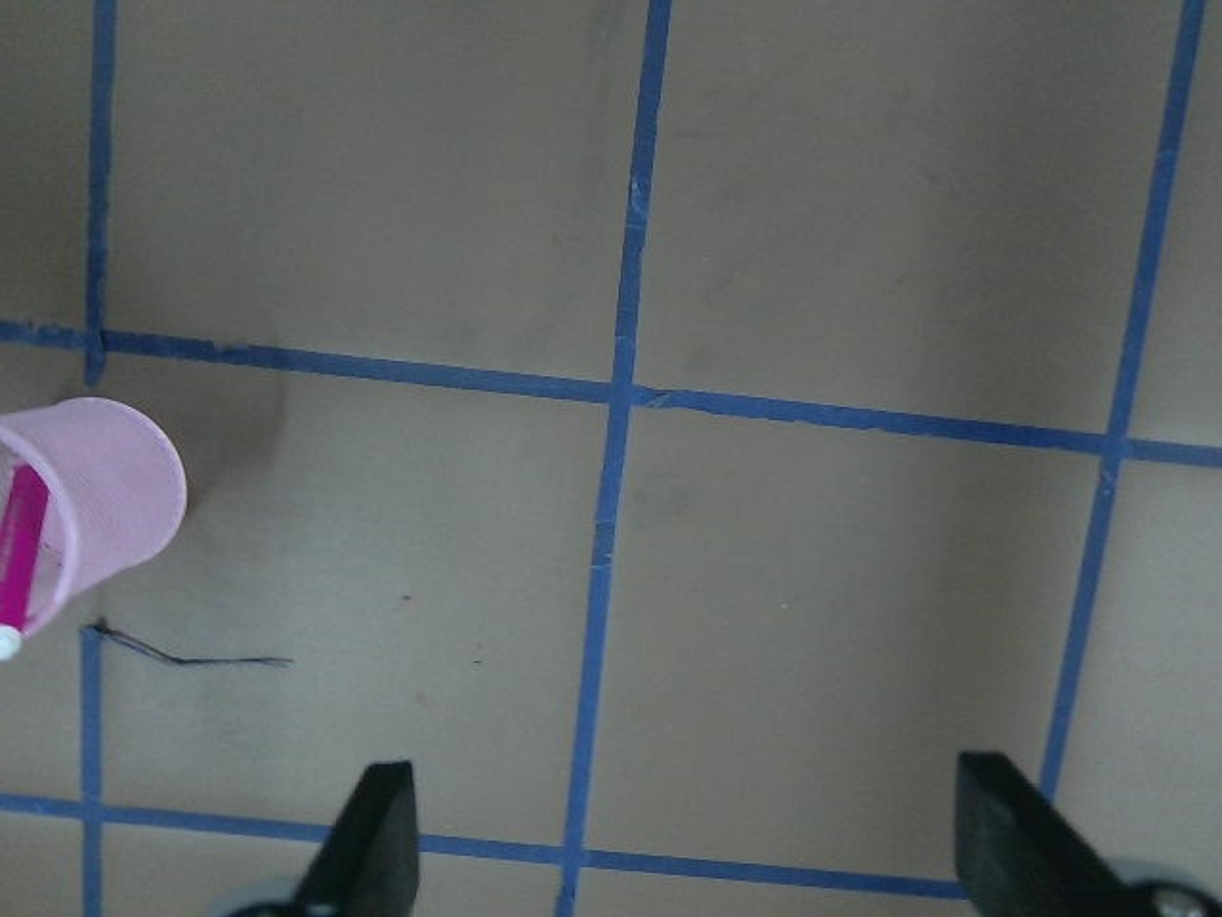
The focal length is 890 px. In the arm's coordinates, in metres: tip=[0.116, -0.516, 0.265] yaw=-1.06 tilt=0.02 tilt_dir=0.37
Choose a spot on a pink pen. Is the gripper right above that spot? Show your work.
Pink pen: at (27, 495)
Where the gripper would land: (640, 525)
Error right in the picture ≈ -0.254 m
Error up in the picture ≈ 0.030 m
Picture right, in the arm's axes = (cos(yaw), sin(yaw)) = (cos(-1.06), sin(-1.06)) = (0.489, -0.872)
Picture up, in the arm's axes = (-sin(yaw), cos(yaw)) = (0.872, 0.489)
Move = error right × picture right + error up × picture up = -0.254 × (0.489, -0.872) + 0.030 × (0.872, 0.489) = (-0.098, 0.236) m
New position = tip + move = (0.116, -0.516) + (-0.098, 0.236) = (0.018, -0.280) m
Distance to move = √((-0.098)² + 0.236²) = 0.256 m
Lined up (within 0.02 m)? 0.256 ≥ 0.02, so no
